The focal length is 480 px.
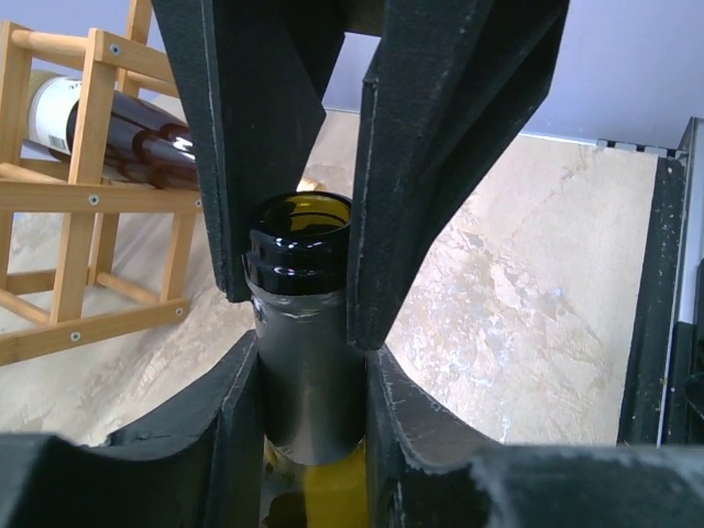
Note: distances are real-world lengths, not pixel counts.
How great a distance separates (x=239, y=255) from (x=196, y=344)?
357 millimetres

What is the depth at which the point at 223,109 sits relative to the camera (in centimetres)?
9.0

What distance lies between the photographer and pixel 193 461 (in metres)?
0.063

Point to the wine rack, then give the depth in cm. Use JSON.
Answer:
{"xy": [37, 190], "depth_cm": 29.8}

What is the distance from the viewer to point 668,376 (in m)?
0.350

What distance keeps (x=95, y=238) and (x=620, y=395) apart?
19.52 inches

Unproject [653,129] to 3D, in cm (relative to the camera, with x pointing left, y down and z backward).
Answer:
(-33.6, -15.0, -53.1)

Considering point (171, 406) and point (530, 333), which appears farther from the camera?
point (530, 333)

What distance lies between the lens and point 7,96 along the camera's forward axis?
1.199 ft

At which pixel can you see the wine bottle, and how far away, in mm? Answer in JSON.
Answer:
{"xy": [300, 276], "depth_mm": 95}

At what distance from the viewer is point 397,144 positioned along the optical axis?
0.078 metres

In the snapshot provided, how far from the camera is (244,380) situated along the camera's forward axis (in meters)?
0.101

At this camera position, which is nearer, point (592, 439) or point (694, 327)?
point (592, 439)

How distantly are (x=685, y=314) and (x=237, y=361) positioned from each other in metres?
0.394

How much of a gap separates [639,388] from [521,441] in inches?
3.84

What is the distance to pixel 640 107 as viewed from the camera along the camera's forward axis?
52.1cm

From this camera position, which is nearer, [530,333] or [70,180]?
[70,180]

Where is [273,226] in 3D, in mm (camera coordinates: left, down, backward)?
(17, -8, -101)

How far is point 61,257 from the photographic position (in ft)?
1.115
